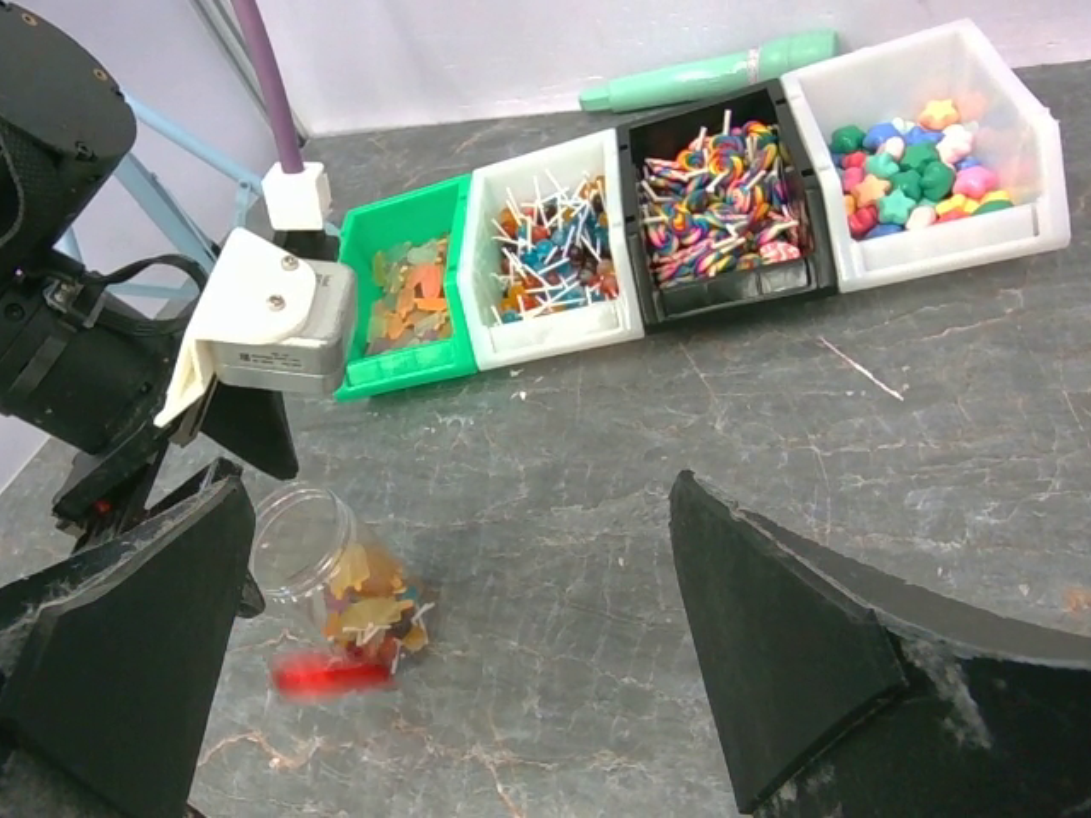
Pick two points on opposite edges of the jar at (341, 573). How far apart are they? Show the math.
Physical size ≈ 5.9 cm
Edge pixels: (298, 619), (377, 536)
Apparent size = sqrt((377 - 298)^2 + (619 - 536)^2) = 115 px
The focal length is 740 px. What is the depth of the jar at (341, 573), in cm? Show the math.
Distance = focal length * physical size / apparent size = 740 * 5.9 / 115 = 38.0 cm
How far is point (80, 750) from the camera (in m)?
0.085
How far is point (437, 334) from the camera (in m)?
0.595
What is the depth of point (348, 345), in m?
0.247
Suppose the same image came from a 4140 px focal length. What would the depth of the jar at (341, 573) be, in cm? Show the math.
Distance = focal length * physical size / apparent size = 4140 * 5.9 / 115 = 212.4 cm
